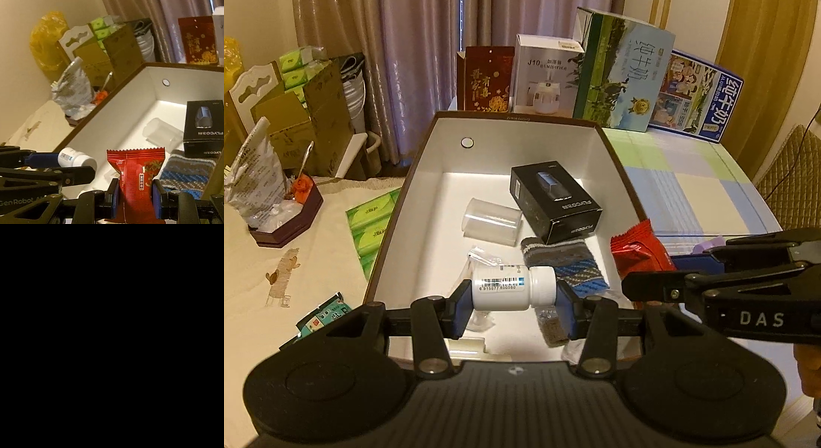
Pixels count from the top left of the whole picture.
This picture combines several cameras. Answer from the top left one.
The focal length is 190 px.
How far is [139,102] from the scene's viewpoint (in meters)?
0.449

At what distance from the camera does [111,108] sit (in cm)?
38.6

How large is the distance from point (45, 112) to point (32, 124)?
0.141 meters

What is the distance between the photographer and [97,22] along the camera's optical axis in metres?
1.295

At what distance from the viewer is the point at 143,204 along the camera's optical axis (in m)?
0.113

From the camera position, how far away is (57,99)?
1.087 meters

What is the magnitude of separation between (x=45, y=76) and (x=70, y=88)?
1.867 feet

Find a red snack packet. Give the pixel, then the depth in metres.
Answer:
(136, 180), 0.121 metres

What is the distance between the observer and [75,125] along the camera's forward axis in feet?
3.528

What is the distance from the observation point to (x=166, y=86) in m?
0.443

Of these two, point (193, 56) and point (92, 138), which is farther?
point (193, 56)

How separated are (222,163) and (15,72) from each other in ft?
4.981

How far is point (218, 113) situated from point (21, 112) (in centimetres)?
148.7

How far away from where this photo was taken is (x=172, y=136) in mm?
356

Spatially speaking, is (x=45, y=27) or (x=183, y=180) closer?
(x=183, y=180)

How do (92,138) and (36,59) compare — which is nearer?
(92,138)

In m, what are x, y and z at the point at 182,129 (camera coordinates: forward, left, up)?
(0.380, -0.149, -0.036)

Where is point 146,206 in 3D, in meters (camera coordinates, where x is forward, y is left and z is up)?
(0.112, -0.022, -0.062)
